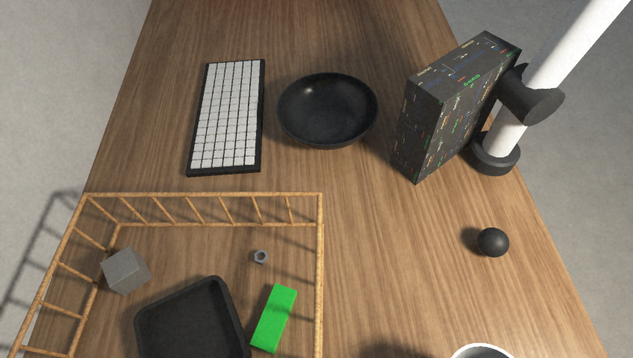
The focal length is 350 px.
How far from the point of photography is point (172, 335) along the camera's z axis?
0.471m

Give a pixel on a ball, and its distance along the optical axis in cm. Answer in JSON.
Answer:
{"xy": [493, 242], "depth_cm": 48.6}

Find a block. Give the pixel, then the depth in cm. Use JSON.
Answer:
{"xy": [274, 318], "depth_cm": 46.5}

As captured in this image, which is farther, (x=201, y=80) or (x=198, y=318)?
(x=201, y=80)

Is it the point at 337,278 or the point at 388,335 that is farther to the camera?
the point at 337,278

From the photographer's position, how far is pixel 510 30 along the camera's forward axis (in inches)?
72.91

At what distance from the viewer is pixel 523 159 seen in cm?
138.8

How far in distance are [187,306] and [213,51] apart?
1.916ft

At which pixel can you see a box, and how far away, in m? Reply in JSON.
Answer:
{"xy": [448, 104], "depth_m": 0.446}

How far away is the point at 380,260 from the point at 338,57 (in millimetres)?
480

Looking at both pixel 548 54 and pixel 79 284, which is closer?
pixel 548 54

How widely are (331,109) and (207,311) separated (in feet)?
1.386

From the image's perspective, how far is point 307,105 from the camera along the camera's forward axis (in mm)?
692

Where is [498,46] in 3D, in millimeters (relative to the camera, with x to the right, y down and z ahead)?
(253, -185, 488)

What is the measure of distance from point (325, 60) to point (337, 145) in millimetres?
292

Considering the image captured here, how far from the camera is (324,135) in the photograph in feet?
2.150

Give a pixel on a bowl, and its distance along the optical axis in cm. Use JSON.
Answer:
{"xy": [327, 110], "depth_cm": 69.1}

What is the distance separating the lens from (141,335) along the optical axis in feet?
1.499

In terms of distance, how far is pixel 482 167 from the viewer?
58.2 centimetres

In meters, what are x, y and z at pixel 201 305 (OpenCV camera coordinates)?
(-0.162, 0.178, 0.492)

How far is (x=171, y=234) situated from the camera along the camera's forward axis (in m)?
0.559
